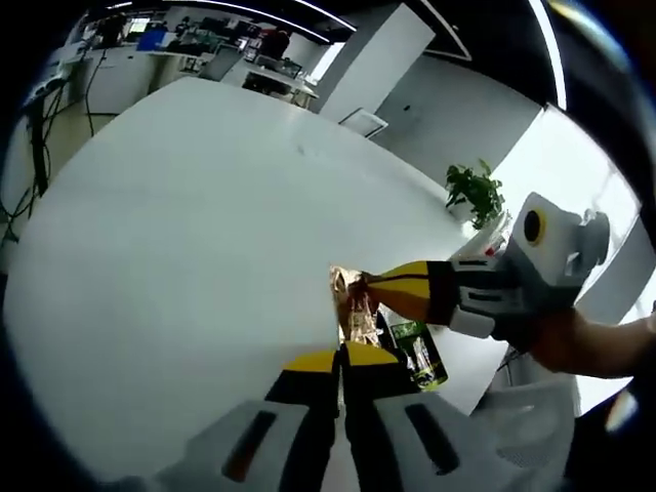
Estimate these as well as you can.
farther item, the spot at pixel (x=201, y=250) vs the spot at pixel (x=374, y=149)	spot at pixel (x=374, y=149)
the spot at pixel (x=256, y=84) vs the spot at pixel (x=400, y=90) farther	spot at pixel (x=400, y=90)
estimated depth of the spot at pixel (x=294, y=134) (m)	0.530
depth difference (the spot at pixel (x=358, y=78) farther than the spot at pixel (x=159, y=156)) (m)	1.912
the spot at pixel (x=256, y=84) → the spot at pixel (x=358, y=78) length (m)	1.559
